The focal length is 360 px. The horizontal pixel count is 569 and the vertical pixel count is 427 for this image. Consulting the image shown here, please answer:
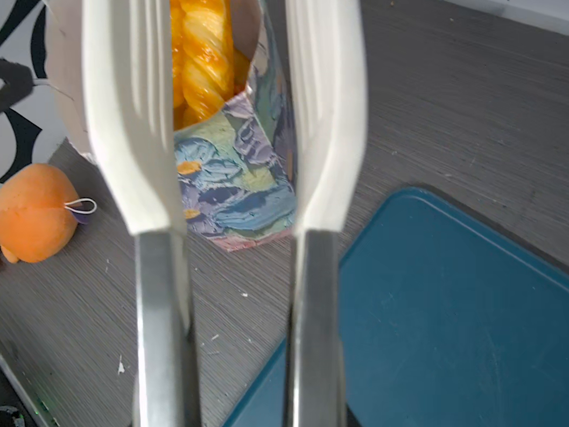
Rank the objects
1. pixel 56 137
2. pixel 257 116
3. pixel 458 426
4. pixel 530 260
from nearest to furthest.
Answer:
pixel 257 116 → pixel 458 426 → pixel 530 260 → pixel 56 137

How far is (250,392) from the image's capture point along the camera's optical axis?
1.311 ft

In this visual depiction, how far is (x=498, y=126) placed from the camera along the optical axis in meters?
0.43

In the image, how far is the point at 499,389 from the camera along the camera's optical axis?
1.184 ft

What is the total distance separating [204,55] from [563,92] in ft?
1.32

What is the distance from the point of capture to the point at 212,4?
26.3 centimetres

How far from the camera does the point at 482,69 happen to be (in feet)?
1.50

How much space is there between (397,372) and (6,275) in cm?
55.4

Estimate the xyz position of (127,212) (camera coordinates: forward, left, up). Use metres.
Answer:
(0.058, 0.026, 0.000)

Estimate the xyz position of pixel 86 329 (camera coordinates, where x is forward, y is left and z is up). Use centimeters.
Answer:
(46.7, 26.5, -14.3)

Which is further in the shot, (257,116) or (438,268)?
(438,268)

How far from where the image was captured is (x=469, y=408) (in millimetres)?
361

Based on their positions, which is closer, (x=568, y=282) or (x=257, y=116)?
(x=257, y=116)

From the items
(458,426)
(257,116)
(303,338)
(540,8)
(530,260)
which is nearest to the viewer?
(303,338)

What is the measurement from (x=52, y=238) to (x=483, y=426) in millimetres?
510

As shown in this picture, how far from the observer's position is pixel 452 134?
0.44m

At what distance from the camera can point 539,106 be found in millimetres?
432

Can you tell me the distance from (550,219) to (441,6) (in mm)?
285

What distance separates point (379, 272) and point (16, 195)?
1.478 feet

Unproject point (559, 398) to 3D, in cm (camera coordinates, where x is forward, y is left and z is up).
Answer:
(35.2, -23.3, -14.7)

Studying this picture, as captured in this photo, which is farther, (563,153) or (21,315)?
(21,315)

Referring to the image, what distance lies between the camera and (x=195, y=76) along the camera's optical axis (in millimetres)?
275

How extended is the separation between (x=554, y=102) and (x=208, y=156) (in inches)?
15.89
